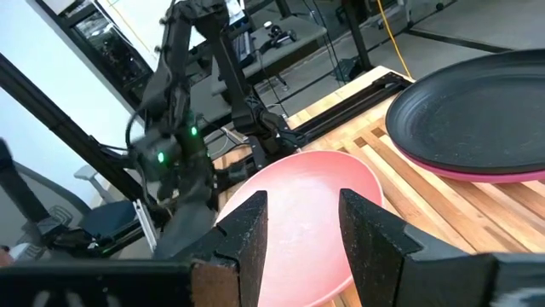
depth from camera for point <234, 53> I'd estimate 0.613 m.
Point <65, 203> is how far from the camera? 1.679 m from the camera.
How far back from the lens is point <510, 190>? Roughly 0.237 m.
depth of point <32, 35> Estimated at 2.852 m.
